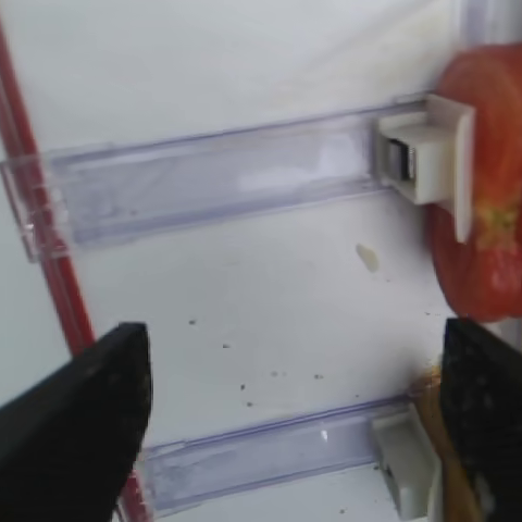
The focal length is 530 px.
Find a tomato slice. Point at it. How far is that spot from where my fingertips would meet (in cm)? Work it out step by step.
Where the fingertips would meet: pixel (298, 358), depth ≈ 12.1 cm
Tomato slice: pixel (521, 265), depth ≈ 17.0 cm
Forward = object depth - fingertip depth = 17.0 - 12.1 = 4.9 cm
Right of the fingertips ≈ 7.1 cm
Down from the fingertips ≈ -1.8 cm
Straight-line distance = sqrt(forward^2 + right^2 + down^2) = sqrt(4.9^2 + 7.1^2 + (-1.8)^2) = 8.8 cm
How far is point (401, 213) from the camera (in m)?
0.219
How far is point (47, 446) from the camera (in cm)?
7.4
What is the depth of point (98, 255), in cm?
20.9
